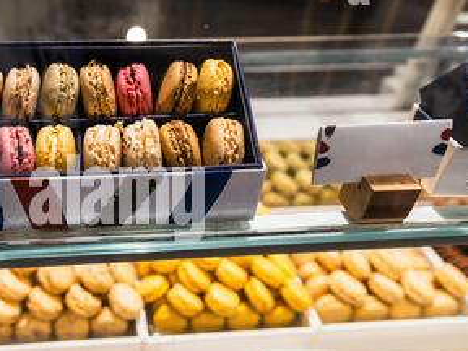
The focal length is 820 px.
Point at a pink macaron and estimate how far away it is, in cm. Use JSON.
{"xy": [134, 91], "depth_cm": 64.2}
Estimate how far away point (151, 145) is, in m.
0.605
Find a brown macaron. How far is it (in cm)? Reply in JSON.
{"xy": [177, 88], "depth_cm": 64.4}
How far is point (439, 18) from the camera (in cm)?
93.6
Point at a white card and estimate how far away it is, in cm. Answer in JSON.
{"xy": [379, 150], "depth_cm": 59.2}
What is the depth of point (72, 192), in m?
0.572
